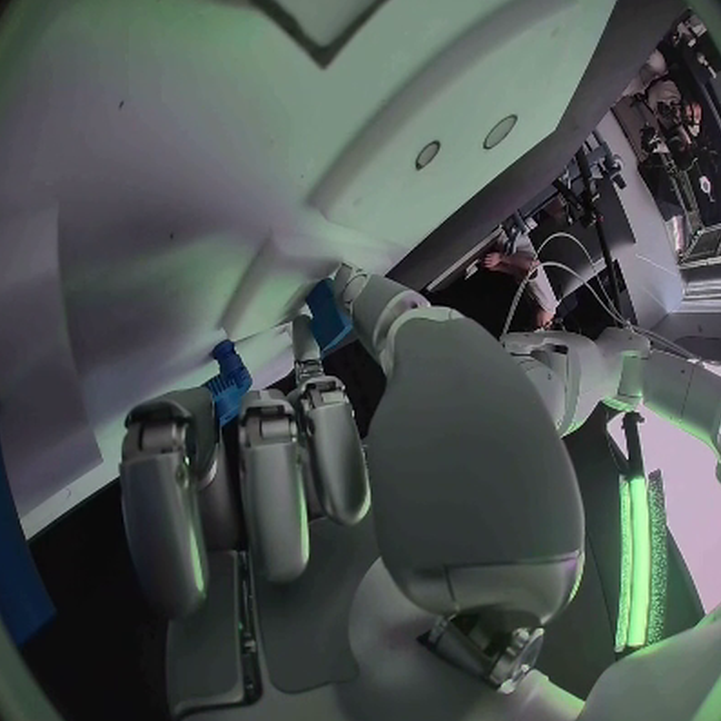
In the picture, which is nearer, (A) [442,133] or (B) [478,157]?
(A) [442,133]

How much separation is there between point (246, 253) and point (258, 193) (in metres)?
0.02

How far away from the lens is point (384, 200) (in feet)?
0.32

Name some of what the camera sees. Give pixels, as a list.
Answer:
- board [124,258]

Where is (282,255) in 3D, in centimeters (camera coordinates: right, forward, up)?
(-3.0, 8.7, 3.2)

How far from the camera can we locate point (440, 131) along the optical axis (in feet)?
0.24

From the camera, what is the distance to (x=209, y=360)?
129mm

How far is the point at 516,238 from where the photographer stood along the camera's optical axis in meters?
1.07

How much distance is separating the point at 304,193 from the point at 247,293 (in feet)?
0.14

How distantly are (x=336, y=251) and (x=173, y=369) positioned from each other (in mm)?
96

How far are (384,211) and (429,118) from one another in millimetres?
45

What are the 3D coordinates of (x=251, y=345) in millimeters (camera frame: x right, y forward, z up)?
(-76, 161, 8)

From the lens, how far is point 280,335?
0.18 meters

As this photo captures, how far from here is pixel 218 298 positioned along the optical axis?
0.09 m

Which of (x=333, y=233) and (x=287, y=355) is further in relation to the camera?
(x=287, y=355)

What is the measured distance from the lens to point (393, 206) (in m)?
0.11

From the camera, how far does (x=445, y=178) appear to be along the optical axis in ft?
0.37

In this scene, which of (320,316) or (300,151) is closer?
(300,151)
